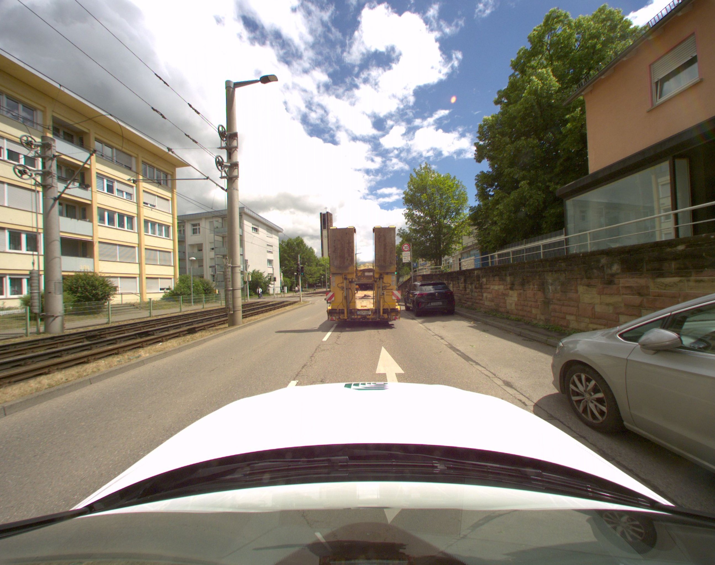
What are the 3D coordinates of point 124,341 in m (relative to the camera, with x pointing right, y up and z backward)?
(-7.95, -1.99, -8.94)

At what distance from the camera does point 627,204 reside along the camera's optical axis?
26.2 feet

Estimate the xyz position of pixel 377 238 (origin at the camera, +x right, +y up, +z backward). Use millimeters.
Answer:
(499, 1403, -9054)

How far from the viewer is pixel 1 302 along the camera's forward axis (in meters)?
15.1

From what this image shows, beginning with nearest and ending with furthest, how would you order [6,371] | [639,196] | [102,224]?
[6,371] → [639,196] → [102,224]

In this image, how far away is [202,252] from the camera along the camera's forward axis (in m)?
44.4

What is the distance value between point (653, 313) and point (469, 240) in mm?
29686

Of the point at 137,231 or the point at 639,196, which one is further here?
the point at 137,231

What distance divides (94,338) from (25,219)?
14.1 m

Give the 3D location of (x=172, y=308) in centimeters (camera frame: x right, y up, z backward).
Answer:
(-1503, -211, -2114)

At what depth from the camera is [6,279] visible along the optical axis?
50.9 feet

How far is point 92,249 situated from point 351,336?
23.3m

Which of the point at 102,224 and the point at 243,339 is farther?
the point at 102,224

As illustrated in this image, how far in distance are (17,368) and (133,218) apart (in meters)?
22.3

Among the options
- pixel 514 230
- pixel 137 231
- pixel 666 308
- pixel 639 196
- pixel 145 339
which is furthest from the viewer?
pixel 137 231

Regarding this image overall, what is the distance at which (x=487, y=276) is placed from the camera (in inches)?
413

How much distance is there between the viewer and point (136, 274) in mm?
23307

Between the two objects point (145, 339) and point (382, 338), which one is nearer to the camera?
point (382, 338)

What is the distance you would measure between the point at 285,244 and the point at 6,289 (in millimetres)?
47709

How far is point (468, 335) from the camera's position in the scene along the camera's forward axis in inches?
290

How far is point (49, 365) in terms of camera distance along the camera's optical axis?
561 centimetres

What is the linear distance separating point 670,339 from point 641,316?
0.99ft

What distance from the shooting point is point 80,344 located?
8653 mm
